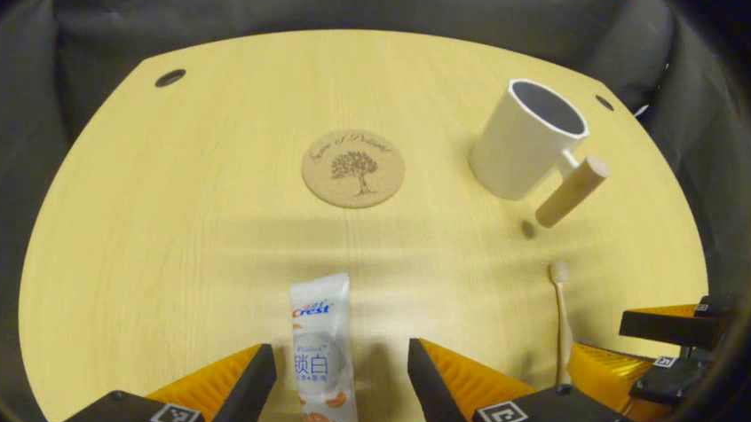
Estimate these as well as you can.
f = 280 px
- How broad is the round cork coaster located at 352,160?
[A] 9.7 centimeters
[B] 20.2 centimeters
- A
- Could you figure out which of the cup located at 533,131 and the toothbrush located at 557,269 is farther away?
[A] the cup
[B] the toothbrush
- B
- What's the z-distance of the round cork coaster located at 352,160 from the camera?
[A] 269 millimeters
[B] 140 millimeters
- A
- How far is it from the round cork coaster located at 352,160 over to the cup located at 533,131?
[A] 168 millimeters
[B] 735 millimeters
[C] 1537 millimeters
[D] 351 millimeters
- A
